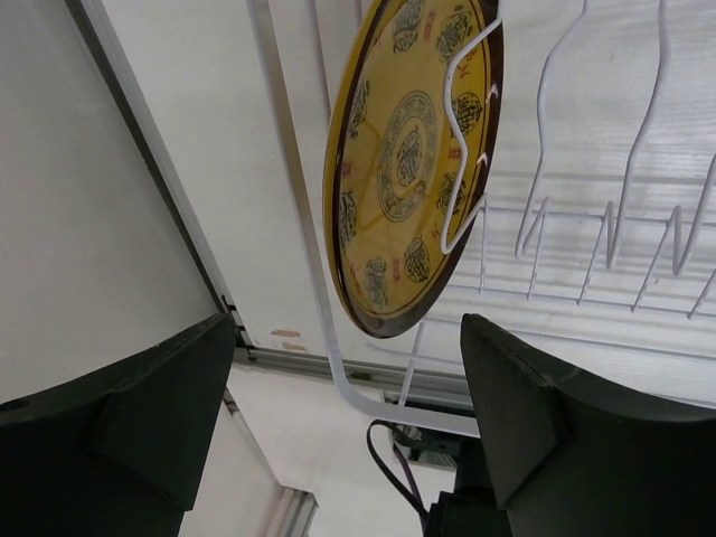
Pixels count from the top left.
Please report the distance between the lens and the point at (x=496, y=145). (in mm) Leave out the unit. 245
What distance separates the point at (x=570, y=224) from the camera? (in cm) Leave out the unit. 26
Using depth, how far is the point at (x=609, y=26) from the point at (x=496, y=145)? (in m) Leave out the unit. 0.07
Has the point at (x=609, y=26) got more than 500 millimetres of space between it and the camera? no
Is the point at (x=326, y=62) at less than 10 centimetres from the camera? no
